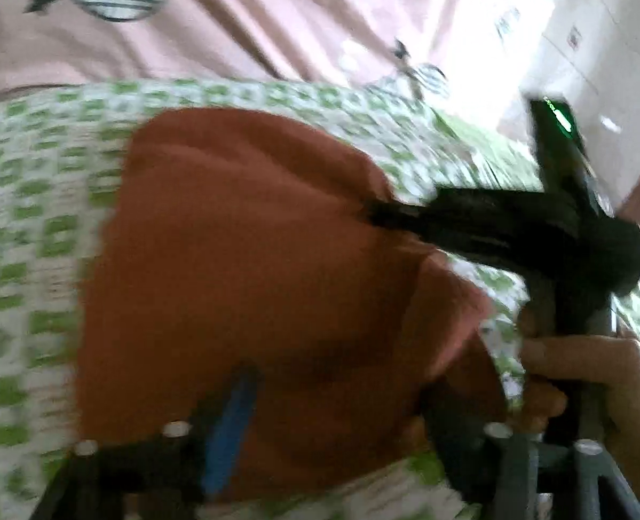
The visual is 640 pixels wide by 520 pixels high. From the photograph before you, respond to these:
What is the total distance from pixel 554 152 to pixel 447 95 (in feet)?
1.656

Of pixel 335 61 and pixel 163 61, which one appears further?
pixel 335 61

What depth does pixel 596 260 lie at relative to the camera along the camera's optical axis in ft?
0.392

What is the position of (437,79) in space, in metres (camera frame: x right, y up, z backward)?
(0.216, 0.343, -0.523)

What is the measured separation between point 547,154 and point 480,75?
0.568m

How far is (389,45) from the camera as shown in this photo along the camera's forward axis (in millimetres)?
441

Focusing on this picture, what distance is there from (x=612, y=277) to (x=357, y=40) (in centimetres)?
47.6

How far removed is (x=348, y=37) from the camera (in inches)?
16.49

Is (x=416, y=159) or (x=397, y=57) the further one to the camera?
(x=397, y=57)

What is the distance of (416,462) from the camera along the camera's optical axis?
160mm

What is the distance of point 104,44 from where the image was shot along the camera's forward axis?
10.78 inches

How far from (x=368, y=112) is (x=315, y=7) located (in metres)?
0.183

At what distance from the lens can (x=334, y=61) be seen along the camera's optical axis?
439 millimetres

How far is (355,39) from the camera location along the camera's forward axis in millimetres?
423

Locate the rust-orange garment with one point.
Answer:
(257,284)

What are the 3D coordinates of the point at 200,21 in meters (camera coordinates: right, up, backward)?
(-0.154, 0.303, -0.316)

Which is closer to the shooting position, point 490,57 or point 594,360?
point 594,360

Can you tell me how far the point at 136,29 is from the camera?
28.1 centimetres
